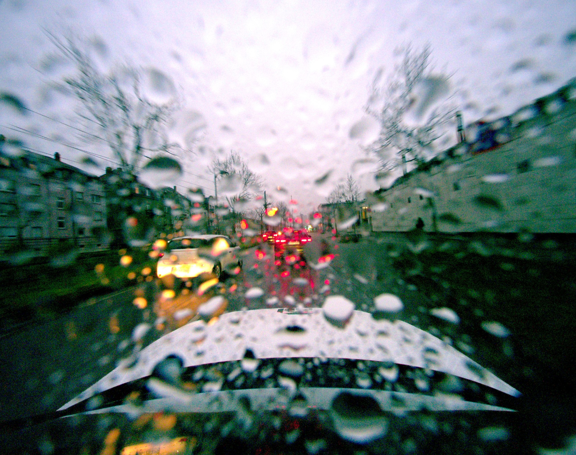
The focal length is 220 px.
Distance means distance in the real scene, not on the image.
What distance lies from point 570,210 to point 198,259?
14.7 meters

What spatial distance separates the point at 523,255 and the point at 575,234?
4725 mm

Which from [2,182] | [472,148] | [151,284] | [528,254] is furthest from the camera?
[2,182]

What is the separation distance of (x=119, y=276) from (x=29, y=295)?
2153 millimetres

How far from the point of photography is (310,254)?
9.37m

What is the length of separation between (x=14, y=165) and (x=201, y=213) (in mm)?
24225

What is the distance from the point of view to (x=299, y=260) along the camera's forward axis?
9.42 m

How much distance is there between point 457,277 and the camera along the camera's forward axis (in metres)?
4.55

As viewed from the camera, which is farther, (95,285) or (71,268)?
(71,268)

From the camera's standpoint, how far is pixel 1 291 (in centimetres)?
616

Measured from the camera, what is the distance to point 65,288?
598 centimetres

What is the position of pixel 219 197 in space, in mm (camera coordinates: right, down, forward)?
(-6437, -2523, 19024)

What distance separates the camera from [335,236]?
3186cm

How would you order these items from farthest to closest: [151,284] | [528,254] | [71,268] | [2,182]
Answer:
1. [2,182]
2. [71,268]
3. [528,254]
4. [151,284]

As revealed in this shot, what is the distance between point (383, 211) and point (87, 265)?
1245 inches

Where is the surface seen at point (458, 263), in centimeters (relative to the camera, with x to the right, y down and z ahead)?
(446, 99, 579)

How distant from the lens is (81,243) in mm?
37210

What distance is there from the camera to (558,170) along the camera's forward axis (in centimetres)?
936

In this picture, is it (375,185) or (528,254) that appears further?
(375,185)

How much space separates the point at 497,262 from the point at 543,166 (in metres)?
8.39

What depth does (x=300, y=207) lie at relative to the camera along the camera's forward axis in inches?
372

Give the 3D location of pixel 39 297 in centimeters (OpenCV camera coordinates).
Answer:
(-600, 168, 511)

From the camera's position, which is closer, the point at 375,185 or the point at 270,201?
the point at 375,185
